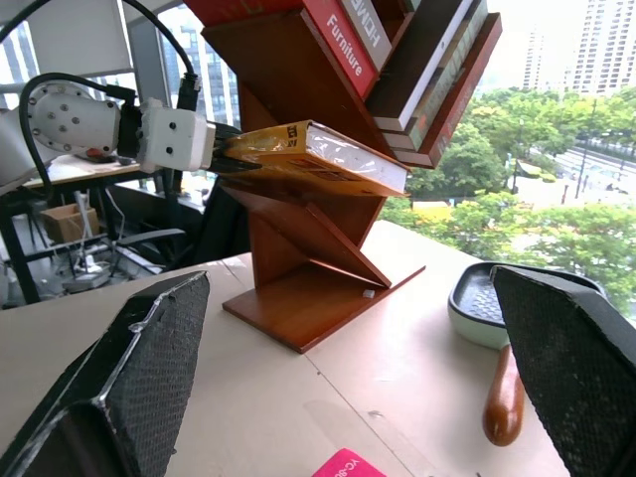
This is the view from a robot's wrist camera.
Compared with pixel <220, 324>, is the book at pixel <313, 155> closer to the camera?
Yep
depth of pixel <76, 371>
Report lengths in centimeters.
Approximately 6.1 centimeters
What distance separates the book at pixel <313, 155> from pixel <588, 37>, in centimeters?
Approximately 91.4 centimeters
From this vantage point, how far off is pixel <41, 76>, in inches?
Approximately 12.3 inches
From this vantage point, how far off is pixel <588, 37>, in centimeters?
Approximately 86.6 centimeters
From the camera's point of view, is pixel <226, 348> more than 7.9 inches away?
Yep
